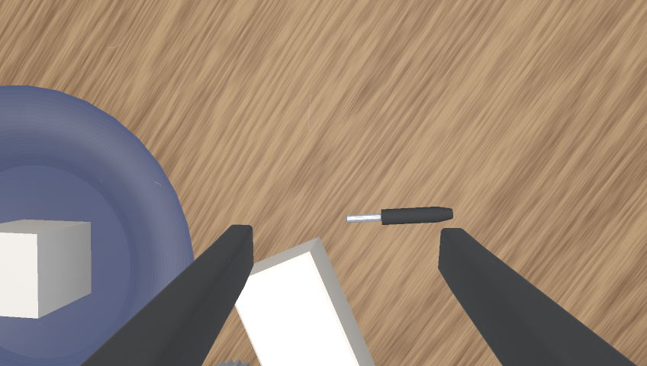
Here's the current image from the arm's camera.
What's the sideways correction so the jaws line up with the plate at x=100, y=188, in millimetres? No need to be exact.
130 millimetres to the left

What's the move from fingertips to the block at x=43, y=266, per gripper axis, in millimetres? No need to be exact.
139 millimetres to the left, 26 millimetres down and 39 millimetres forward

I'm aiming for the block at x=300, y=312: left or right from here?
left

